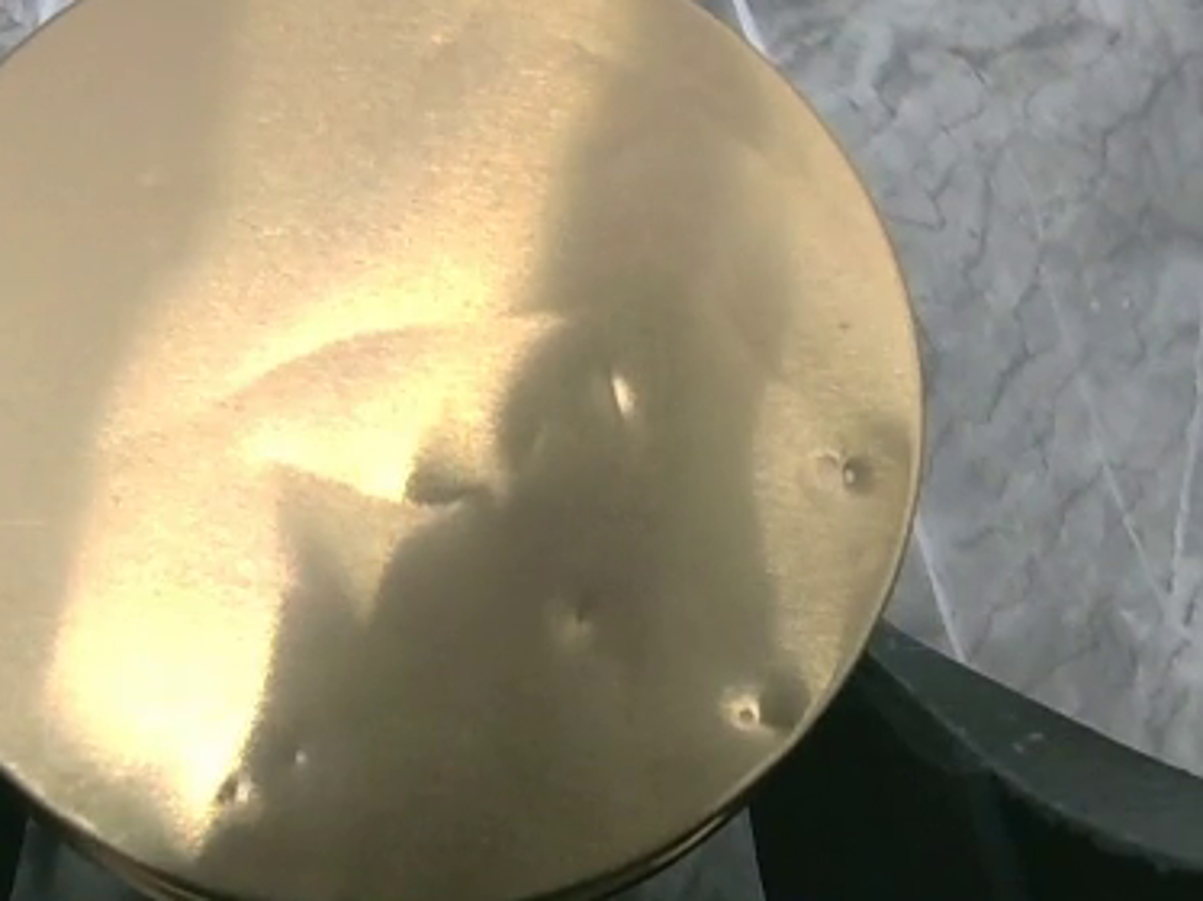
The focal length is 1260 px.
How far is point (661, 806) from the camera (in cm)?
8.4
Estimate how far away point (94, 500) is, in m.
0.09
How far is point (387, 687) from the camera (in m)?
0.09
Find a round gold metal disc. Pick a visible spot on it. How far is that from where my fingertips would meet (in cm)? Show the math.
Where the fingertips would meet: at (402, 563), depth ≈ 14.9 cm
Round gold metal disc: at (387, 374), depth ≈ 9.3 cm
Forward = object depth - fingertip depth = 9.3 - 14.9 = -5.6 cm
Right of the fingertips ≈ 0.1 cm
Down from the fingertips ≈ -2.1 cm
Total distance = √(forward² + right² + down²) = √((-5.6)² + 0.1² + (-2.1)²) = 6.0 cm
